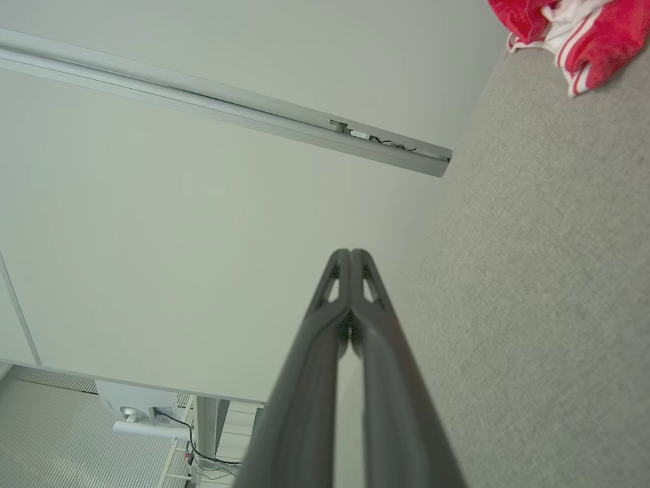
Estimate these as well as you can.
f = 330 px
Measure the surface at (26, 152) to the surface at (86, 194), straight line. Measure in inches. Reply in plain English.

A straight line from the surface at (26, 152) to the surface at (86, 194) would be 5.2in long.

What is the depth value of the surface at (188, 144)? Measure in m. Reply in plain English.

The surface at (188, 144) is at a depth of 0.685m.

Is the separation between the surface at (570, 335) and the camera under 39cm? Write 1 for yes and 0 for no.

1

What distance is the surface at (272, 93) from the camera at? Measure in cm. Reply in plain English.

The depth of the surface at (272, 93) is 62.2cm.

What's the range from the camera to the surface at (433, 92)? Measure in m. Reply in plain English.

Seen from the camera, the surface at (433, 92) lies at a depth of 0.599m.

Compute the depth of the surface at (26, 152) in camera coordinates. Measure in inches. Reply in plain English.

The z-distance from the camera to the surface at (26, 152) is 28.3in.

